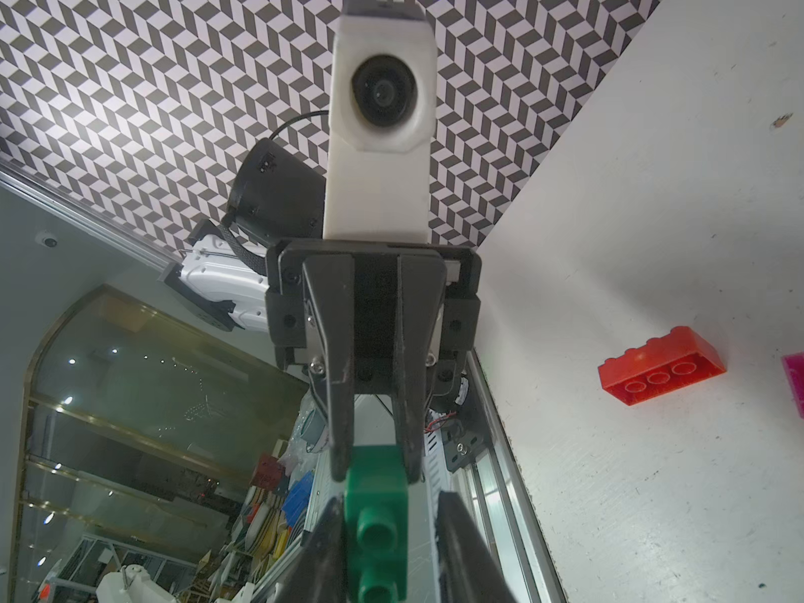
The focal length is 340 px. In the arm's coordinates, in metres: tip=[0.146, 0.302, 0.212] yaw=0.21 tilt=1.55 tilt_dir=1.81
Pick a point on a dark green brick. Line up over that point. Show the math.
Dark green brick: at (376, 488)
Spot straight below the gripper: below the picture
Error right in the picture ≈ 0.012 m
Error up in the picture ≈ -0.006 m (measured in the arm's xy plane; from this camera angle, the point appears above the landing spot)
Picture right, in the arm's axes = (cos(yaw), sin(yaw)) = (cos(0.21), sin(0.21)) = (0.978, 0.208)
Picture up, in the arm's axes = (-sin(yaw), cos(yaw)) = (-0.208, 0.978)
Move = error right × picture right + error up × picture up = 0.012 × (0.978, 0.208) + (-0.006) × (-0.208, 0.978) = (0.013, -0.003) m
Goal = tip + move = (0.146, 0.302) + (0.013, -0.003) = (0.159, 0.299) m
Length of the move = √(0.013² + (-0.003)²) = 0.013 m
Lined up before the move (within 0.02 m)? 0.013 < 0.02, so yes
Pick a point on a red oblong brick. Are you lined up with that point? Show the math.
Red oblong brick: at (663, 372)
Spot straight below the gripper: below the picture
Error right in the picture ≈ 0.067 m
Error up in the picture ≈ 0.122 m
Picture right, in the arm's axes = (cos(yaw), sin(yaw)) = (cos(0.21), sin(0.21)) = (0.978, 0.208)
Picture up, in the arm's axes = (-sin(yaw), cos(yaw)) = (-0.208, 0.978)
Move = error right × picture right + error up × picture up = 0.067 × (0.978, 0.208) + 0.122 × (-0.208, 0.978) = (0.040, 0.133) m
Goal = tip + move = (0.146, 0.302) + (0.040, 0.133) = (0.186, 0.435) m
Length of the move = √(0.040² + 0.133²) = 0.139 m
Lined up (within 0.02 m)? 0.139 ≥ 0.02, so no
